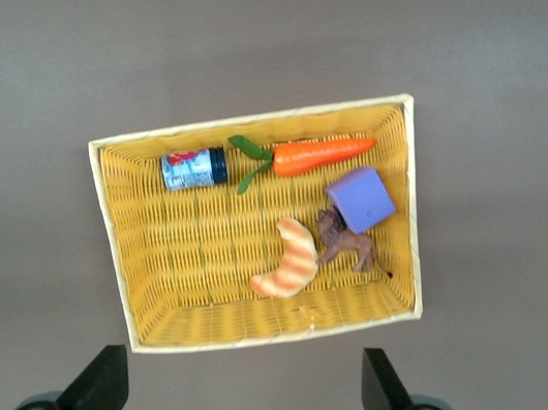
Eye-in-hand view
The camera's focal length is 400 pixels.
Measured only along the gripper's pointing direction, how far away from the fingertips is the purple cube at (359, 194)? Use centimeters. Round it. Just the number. 34
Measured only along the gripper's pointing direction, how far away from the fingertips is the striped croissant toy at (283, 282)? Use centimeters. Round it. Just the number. 37
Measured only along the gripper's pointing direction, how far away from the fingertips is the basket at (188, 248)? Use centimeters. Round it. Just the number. 39
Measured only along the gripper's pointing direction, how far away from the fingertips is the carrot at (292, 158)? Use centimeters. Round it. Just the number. 36
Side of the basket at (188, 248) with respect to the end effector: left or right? left
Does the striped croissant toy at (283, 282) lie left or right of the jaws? right
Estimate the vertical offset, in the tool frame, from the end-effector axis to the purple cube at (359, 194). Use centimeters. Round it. up 4
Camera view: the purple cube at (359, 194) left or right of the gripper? right
